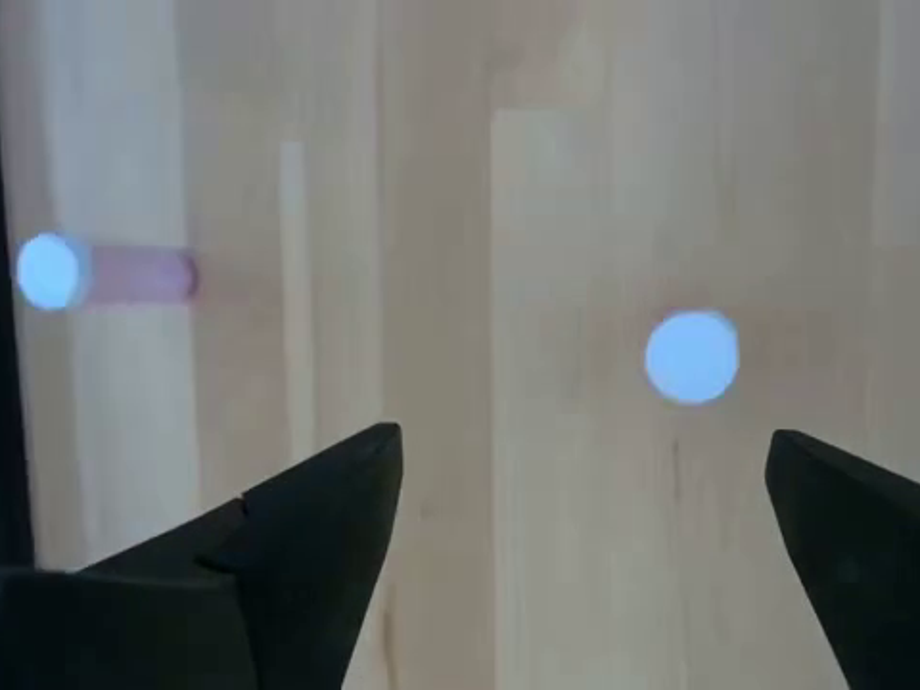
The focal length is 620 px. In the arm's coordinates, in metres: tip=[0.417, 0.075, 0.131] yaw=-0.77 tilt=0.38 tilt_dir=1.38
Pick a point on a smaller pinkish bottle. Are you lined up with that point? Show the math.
Smaller pinkish bottle: at (75, 275)
Going straight down, the gripper lands at: (633, 390)
Error right in the picture ≈ -0.192 m
Error up in the picture ≈ 0.043 m
Picture right, in the arm's axes = (cos(yaw), sin(yaw)) = (cos(-0.77), sin(-0.77)) = (0.718, -0.696)
Picture up, in the arm's axes = (-sin(yaw), cos(yaw)) = (0.696, 0.718)
Move = error right · picture right + error up · picture up = -0.192 · (0.718, -0.696) + 0.043 · (0.696, 0.718) = (-0.108, 0.165) m
Goal = tip + move = (0.417, 0.075) + (-0.108, 0.165) = (0.309, 0.240) m
Distance to move = √((-0.108)² + 0.165²) = 0.197 m
Lined up (within 0.02 m)? 0.197 ≥ 0.02, so no
